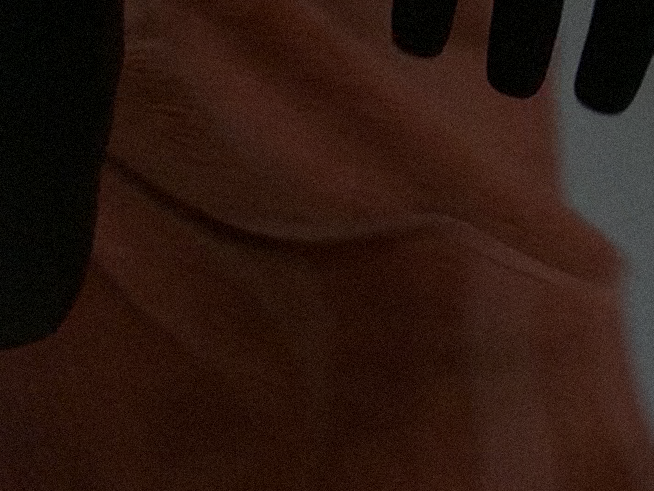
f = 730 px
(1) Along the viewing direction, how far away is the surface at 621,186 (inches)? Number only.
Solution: 16.3
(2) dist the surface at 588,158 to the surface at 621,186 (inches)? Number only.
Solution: 1.0
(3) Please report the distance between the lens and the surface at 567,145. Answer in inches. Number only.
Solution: 16.0
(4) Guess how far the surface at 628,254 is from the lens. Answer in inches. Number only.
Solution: 14.8
